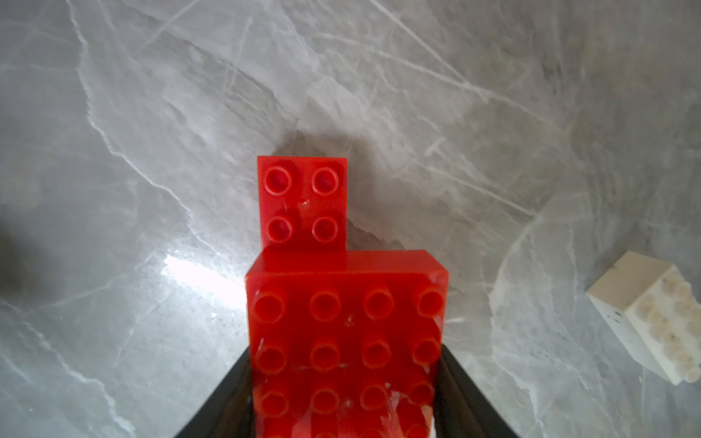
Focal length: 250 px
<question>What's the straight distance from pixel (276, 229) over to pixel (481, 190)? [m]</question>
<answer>0.10 m</answer>
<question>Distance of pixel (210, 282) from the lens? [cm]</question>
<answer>11 cm</answer>
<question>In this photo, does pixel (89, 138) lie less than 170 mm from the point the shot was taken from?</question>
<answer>Yes</answer>
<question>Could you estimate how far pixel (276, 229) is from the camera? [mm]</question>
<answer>88 mm</answer>
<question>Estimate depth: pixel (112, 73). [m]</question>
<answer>0.09 m</answer>
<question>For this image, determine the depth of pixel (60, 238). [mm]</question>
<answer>101 mm</answer>
